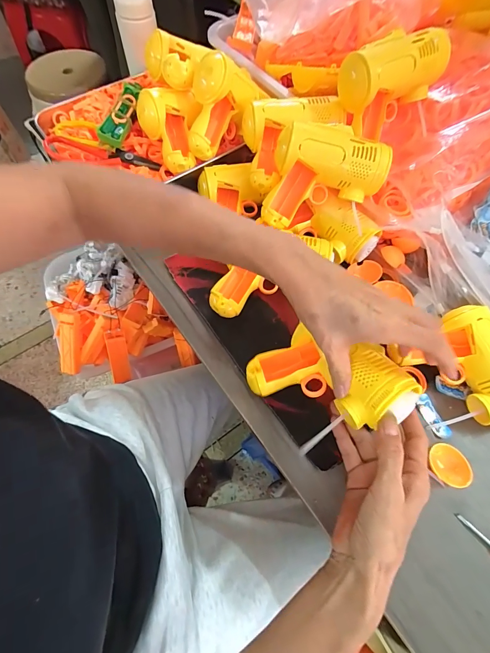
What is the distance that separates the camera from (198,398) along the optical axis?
520mm

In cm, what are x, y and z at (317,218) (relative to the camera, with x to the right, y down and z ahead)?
(9.6, -14.3, 41.3)

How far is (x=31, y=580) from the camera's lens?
7.38 inches

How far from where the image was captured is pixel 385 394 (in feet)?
0.864

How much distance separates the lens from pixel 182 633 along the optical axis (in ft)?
1.084

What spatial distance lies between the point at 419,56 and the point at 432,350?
35.6 centimetres

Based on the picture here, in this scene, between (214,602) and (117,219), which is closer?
(117,219)

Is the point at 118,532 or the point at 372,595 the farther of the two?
the point at 118,532

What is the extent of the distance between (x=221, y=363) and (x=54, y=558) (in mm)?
219

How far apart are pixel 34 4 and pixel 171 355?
160.3 centimetres

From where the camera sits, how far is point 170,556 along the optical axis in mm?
352

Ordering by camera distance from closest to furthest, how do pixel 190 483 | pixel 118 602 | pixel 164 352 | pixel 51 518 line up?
1. pixel 51 518
2. pixel 118 602
3. pixel 190 483
4. pixel 164 352

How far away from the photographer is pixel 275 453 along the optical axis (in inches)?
13.05

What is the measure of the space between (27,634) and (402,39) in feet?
2.015

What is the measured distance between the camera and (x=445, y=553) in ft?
0.966

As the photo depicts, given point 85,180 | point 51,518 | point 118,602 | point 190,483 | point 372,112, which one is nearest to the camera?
point 51,518

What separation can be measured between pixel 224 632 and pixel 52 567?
25.4 centimetres

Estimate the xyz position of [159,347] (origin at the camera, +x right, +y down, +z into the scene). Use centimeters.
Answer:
(-16.4, 4.1, 60.1)

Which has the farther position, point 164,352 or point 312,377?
point 164,352

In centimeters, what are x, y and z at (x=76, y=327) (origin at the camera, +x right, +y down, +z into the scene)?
(-29.0, 0.2, 54.0)

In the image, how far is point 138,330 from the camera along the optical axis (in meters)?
0.561

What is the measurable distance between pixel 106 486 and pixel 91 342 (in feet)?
1.055

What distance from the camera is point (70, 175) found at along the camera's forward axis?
244 millimetres
